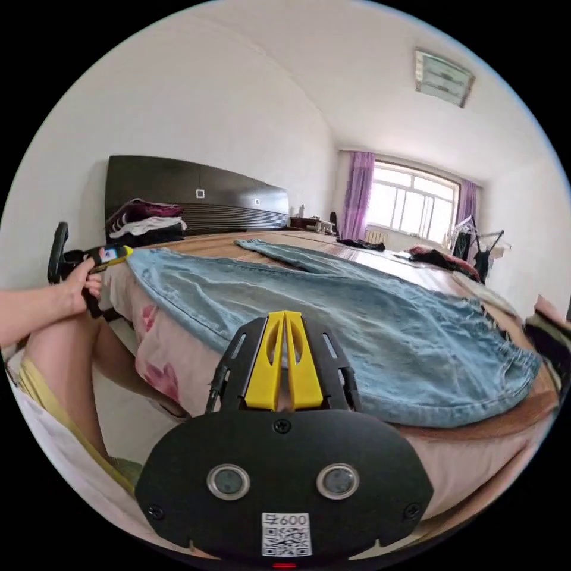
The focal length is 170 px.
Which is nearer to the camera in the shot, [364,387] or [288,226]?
[364,387]

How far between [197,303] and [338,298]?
331 millimetres

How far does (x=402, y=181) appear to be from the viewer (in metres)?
3.895

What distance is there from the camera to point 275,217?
9.107 ft

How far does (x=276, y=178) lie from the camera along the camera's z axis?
2.552m

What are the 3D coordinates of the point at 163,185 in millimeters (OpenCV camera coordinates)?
(-1132, -999, 1126)

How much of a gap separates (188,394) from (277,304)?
257 mm

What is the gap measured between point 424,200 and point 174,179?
6.277 meters

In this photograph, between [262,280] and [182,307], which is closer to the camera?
[182,307]

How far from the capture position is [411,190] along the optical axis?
384.3 centimetres

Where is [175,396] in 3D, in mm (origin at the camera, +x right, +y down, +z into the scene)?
(-234, 216, 272)

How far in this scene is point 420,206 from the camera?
153.05 inches

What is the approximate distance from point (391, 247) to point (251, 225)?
445.7cm

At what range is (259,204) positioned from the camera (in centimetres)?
232.8

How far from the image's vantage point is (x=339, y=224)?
5.173 metres

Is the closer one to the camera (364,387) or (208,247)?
(364,387)

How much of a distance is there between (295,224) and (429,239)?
13.996ft

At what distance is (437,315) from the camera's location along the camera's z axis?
1.212 feet

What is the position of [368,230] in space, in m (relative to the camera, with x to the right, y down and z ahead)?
(2.660, -2.036, 4.848)

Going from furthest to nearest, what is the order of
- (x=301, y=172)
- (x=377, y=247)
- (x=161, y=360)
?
(x=301, y=172) > (x=377, y=247) > (x=161, y=360)

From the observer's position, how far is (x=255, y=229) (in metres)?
2.422

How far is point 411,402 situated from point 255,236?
1.479m

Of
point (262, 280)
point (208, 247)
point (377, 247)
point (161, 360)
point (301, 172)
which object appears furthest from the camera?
point (301, 172)
